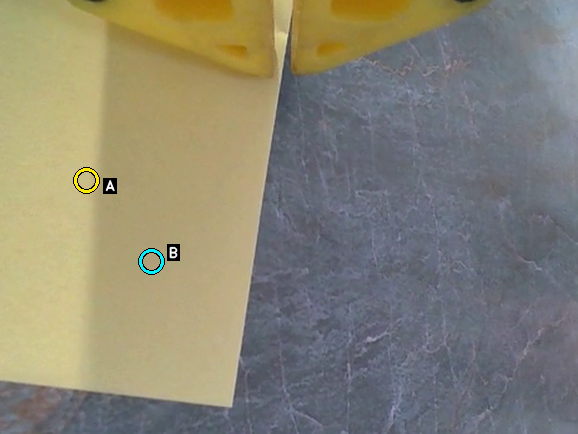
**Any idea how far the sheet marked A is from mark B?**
15 mm.

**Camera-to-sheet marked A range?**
69 mm.

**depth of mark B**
74 mm.

